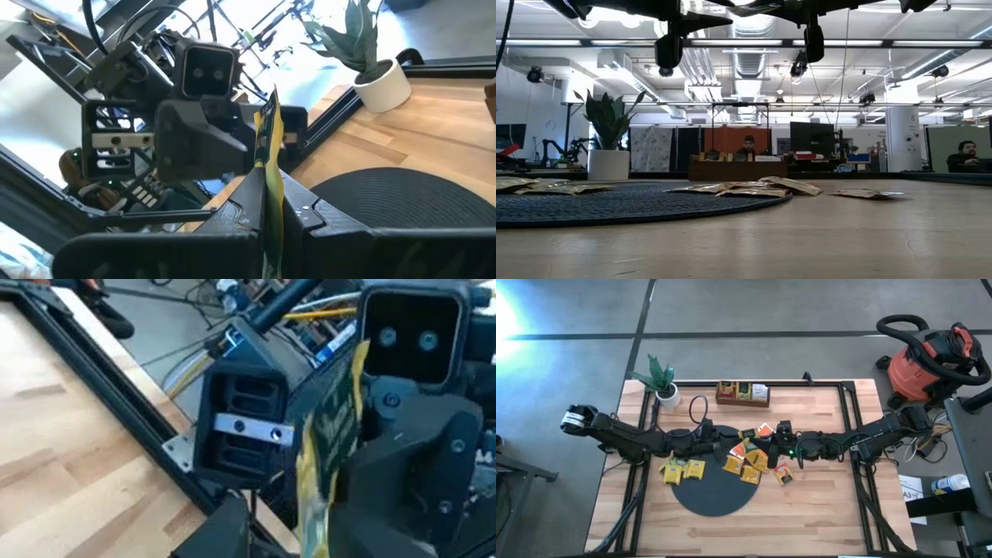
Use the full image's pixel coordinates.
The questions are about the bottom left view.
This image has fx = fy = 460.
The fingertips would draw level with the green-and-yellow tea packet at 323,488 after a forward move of 0.9 centimeters.
